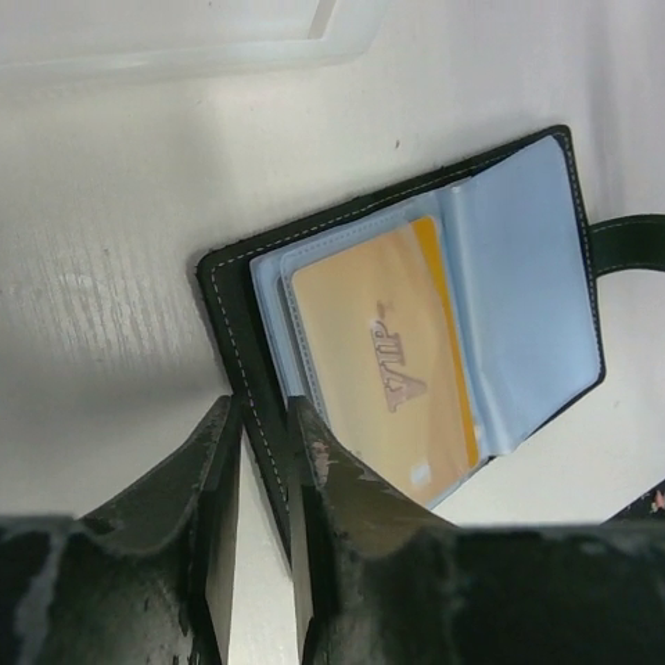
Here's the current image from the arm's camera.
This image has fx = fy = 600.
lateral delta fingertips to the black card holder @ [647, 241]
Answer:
Right 5.5 inches
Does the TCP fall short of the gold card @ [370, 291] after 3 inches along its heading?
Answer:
No
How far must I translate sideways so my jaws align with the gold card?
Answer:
Right 1.2 inches
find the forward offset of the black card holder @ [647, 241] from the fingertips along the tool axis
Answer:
3.2 inches
